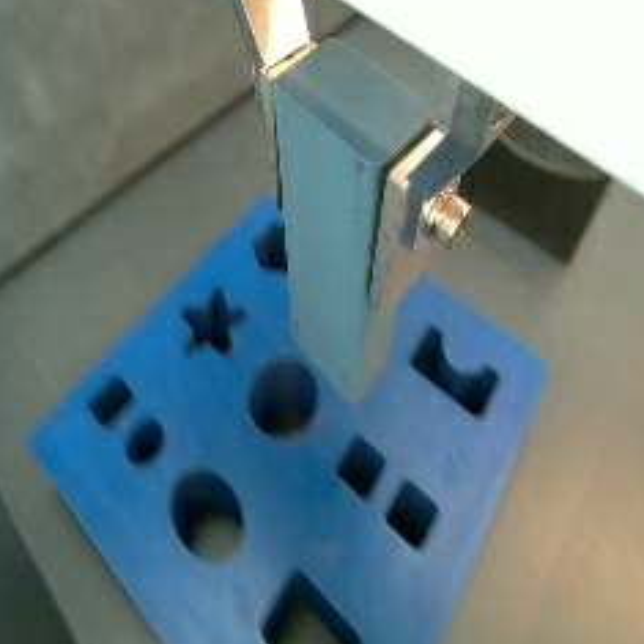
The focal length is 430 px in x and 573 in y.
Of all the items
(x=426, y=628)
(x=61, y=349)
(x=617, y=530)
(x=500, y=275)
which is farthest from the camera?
(x=500, y=275)

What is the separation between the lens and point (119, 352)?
0.276m

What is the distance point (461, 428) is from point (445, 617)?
0.259ft

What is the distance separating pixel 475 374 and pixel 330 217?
17.0 centimetres

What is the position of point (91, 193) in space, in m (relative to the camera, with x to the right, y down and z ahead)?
(-0.224, -0.094, 0.409)

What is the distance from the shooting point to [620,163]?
72 millimetres

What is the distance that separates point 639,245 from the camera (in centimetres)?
39.7

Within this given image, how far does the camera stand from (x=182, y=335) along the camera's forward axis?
282mm

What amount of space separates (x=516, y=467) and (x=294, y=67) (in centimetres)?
25.5

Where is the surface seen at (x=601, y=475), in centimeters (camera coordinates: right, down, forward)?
(18.9, 7.8, 29.3)

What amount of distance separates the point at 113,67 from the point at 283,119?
1.243ft

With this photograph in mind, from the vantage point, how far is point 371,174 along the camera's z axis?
0.381 ft

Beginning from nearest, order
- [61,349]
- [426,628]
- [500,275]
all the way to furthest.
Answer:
[426,628] → [61,349] → [500,275]

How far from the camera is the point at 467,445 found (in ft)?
0.811

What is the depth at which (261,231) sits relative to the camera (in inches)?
13.00

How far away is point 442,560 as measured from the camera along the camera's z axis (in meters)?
0.218

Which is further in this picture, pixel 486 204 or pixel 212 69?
pixel 212 69

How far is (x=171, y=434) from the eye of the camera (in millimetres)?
248

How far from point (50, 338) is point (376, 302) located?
1.018ft

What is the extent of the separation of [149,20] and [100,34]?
0.173 ft

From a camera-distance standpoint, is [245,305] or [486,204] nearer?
[245,305]

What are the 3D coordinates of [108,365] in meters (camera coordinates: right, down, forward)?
(-0.137, 0.021, 0.271)

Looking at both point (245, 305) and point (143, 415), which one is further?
point (245, 305)
